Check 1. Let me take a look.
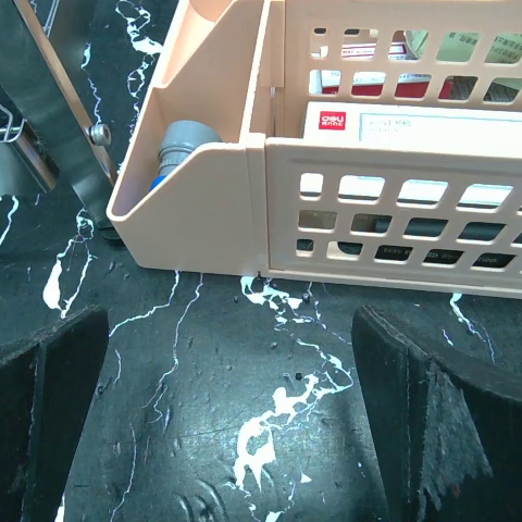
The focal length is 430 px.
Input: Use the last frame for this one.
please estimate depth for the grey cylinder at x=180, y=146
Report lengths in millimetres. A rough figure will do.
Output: 210 millimetres.
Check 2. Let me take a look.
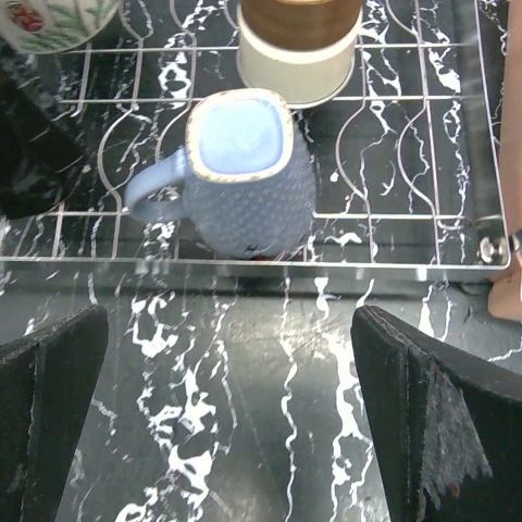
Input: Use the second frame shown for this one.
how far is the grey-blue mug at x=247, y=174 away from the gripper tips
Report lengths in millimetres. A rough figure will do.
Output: 55 millimetres.
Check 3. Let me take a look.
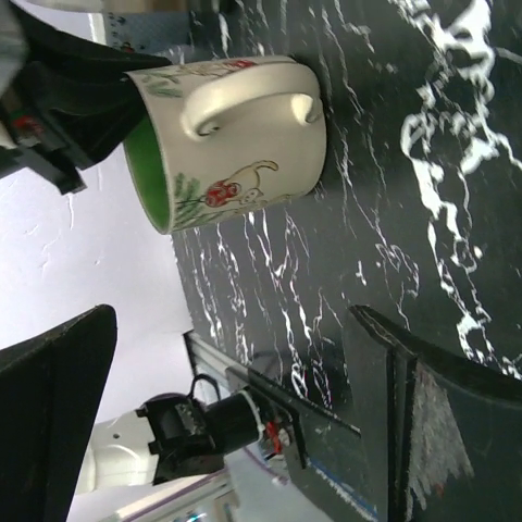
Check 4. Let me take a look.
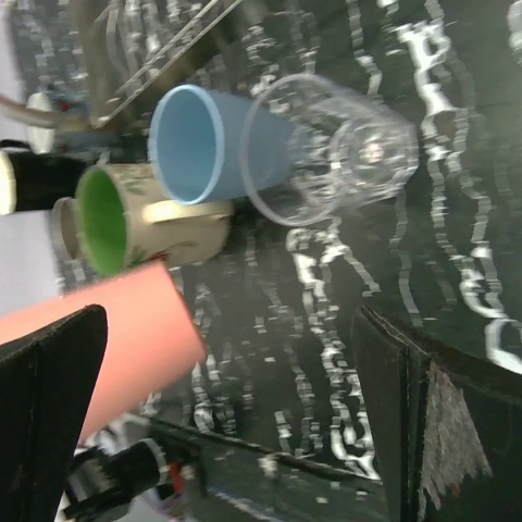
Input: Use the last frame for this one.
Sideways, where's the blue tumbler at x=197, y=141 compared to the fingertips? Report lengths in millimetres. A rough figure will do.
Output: Left: 31 millimetres.
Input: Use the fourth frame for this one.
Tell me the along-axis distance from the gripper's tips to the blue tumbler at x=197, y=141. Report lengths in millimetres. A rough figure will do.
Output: 200 millimetres.
